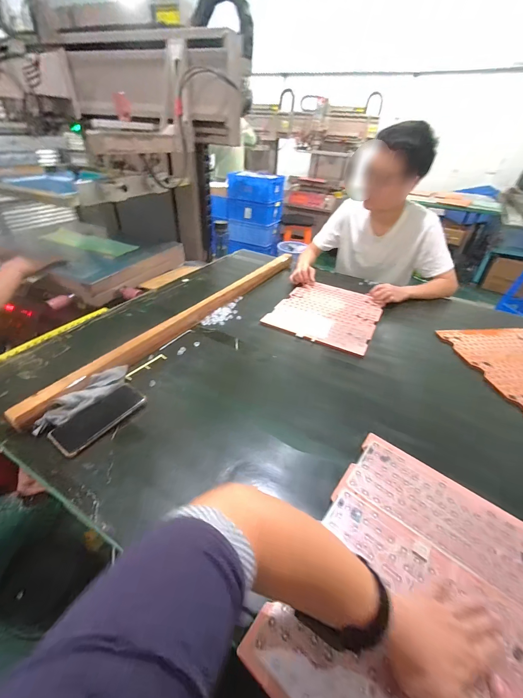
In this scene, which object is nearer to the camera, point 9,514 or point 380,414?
point 380,414

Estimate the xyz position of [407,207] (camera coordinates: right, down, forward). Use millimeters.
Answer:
(533, -513, 1033)

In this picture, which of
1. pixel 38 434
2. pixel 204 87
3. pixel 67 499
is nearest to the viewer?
pixel 67 499

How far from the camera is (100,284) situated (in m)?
0.961

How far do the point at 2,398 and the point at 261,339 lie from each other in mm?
585

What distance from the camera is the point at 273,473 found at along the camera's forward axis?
495 mm

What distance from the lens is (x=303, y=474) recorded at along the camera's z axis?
1.617ft

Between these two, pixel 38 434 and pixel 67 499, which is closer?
pixel 67 499

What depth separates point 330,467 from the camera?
1.624 feet

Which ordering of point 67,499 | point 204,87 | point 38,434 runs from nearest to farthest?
point 67,499 → point 38,434 → point 204,87

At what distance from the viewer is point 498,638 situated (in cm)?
32.8

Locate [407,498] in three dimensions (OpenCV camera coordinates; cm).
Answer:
(23.4, 24.0, 45.6)

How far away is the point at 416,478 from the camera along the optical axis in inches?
19.04

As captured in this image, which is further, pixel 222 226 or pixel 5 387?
pixel 222 226

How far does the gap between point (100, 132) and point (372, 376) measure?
966 millimetres

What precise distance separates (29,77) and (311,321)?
1.313 m

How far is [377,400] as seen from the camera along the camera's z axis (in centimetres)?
62.4

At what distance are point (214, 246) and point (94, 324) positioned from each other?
86.1 cm

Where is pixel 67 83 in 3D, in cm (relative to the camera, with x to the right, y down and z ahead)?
(-74.7, -102.4, 109.4)

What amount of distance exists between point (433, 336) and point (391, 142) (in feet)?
2.051

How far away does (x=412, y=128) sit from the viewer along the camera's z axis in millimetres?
864

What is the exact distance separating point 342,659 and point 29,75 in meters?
1.725

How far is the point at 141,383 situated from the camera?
65.8 cm
